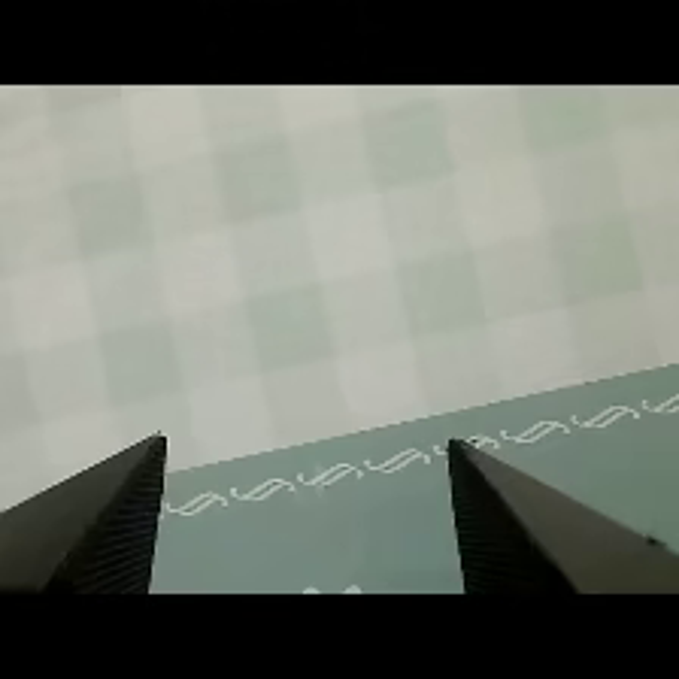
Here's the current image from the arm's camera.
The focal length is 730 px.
Question: Is the camera more than 7.8in away from the surface at (641, 328)? True or false?
Answer: True

Question: The surface at (547, 265) to the surface at (641, 328), how far? No need to be exact. Tell me briefly.
Answer: Close to 2in.

Question: What's the z-distance of the surface at (53, 374) from the camera? No need to be exact. Answer in a sentence.
Answer: That's 15in.

